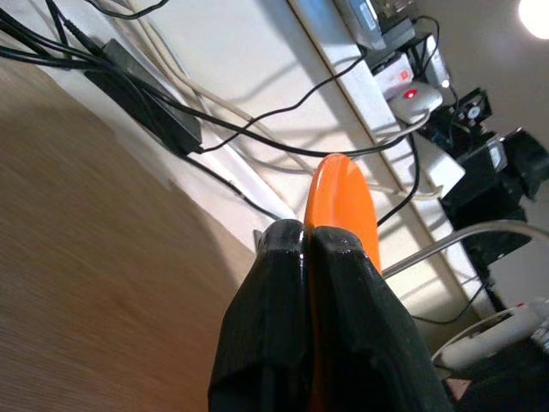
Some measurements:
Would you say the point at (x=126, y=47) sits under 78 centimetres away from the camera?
yes
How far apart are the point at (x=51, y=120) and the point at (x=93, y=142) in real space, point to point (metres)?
around 0.035 metres
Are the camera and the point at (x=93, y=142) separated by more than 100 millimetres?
yes
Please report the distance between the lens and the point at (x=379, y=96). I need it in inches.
around 17.7 inches
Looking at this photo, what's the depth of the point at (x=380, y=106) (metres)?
around 0.456 metres
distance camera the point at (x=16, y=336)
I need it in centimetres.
around 14.6 centimetres
